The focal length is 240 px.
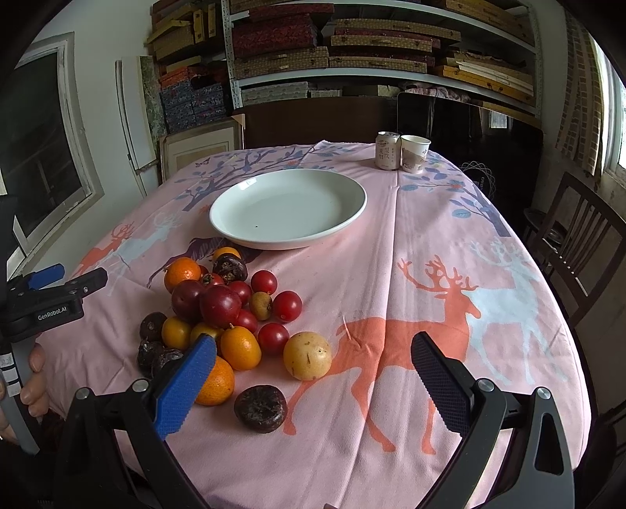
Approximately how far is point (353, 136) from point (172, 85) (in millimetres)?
1310

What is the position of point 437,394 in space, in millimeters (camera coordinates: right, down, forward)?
(48, 50, 77)

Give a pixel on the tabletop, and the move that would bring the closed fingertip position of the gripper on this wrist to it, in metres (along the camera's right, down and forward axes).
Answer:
(411, 255), offset (0.126, -0.052, 0.171)

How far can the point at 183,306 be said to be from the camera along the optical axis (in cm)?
20.1

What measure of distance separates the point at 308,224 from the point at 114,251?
0.40m

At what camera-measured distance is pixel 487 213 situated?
356mm

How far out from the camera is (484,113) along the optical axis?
2.761 ft

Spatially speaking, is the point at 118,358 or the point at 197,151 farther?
the point at 197,151

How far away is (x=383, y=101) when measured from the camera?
1.02 m

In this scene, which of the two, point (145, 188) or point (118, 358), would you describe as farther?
point (145, 188)

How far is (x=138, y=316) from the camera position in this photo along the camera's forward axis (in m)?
0.25

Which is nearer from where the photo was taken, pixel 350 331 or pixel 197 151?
pixel 350 331

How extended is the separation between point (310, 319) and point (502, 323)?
21.6cm

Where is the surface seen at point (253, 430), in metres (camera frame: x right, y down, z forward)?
(-0.048, 0.128, 0.153)

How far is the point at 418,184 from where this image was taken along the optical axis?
1.517 ft

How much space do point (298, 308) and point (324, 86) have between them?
1.40 metres

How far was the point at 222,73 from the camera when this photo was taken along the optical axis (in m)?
1.12

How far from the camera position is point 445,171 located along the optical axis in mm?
509
